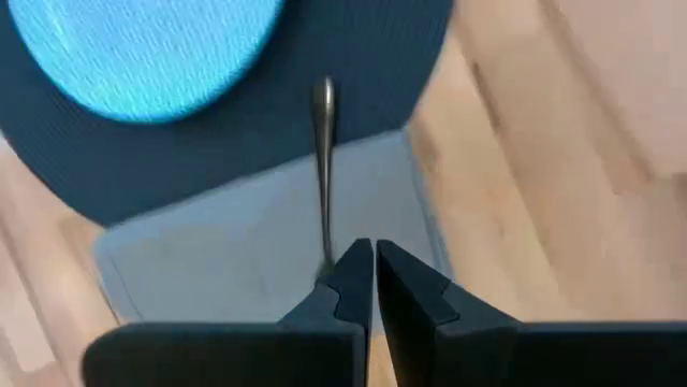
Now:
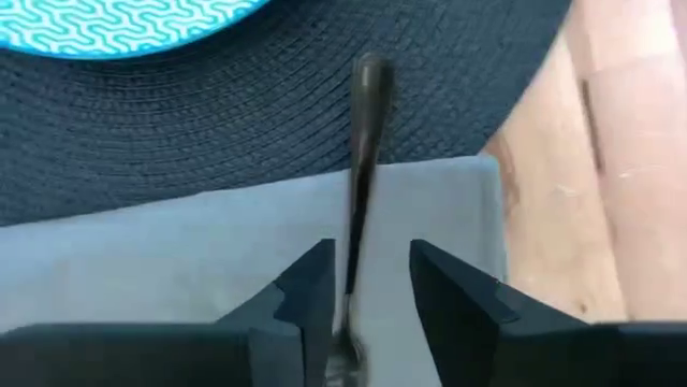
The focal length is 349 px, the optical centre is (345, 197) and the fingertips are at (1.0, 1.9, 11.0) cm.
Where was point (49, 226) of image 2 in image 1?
[153, 216]
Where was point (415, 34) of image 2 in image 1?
[350, 56]
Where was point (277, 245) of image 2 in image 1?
[279, 211]
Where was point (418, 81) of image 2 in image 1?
[353, 88]
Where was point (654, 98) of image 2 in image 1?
[532, 68]
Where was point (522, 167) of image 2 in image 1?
[437, 135]
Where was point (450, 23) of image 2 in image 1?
[371, 43]
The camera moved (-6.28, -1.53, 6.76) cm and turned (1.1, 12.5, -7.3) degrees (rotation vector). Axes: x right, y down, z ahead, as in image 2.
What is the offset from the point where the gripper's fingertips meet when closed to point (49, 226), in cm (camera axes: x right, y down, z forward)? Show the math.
Same point in image 1: (153, 216)
Lens distortion: small
Corrected for the turn = (153, 216) rotated by (-1.1, -12.5, 7.3) degrees = (37, 192)
Parallax in y = 192 - 226 = -34 px
Pixels from centre = 192 - 197 = -5 px
Depth = (focal length × move down - pixels from centre × move ahead) / parallax = (349 × (-1.53) - (-5) × 6.76) / (-34) = (-533.97 - (-33.8)) / (-34) = -500.17 / (-34) = 14.7 cm
Right of the camera ≈ -12.7 cm
Down from the camera ≈ 1.2 cm
Offset = (right, down, depth) - fingertips = (-12.7, 1.2, 14.7) - (1.0, 1.9, 11.0) = (-13.7, -0.7, 3.7) cm
Would the fingertips close on that exact spot? no
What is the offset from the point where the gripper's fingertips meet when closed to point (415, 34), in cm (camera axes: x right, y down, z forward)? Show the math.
Same point in image 1: (350, 56)
Lens distortion: small
Corrected for the turn = (350, 56) rotated by (-1.1, -12.5, 7.3) degrees = (291, 59)
Parallax in x = 291 - 415 = -124 px
Pixels from centre = 291 - 345 = -54 px
Depth = (focal length × move right - pixels from centre × move ahead) / parallax = (349 × (-6.28) - (-54) × 6.76) / (-124) = (-2191.72 - (-365.04)) / (-124) = -1826.68 / (-124) = 14.7 cm
Right of the camera = (x - centre x) × depth / focal length = (415 - 345) × 14.7 / 349 = 2.9 cm
Down from the camera = (y - centre y) × depth / focal length = (34 - 197) × 14.7 / 349 = -6.9 cm
Offset = (right, down, depth) - fingertips = (2.9, -6.9, 14.7) - (1.0, 1.9, 11.0) = (1.9, -8.8, 3.7) cm
Would the fingertips close on that exact spot? no
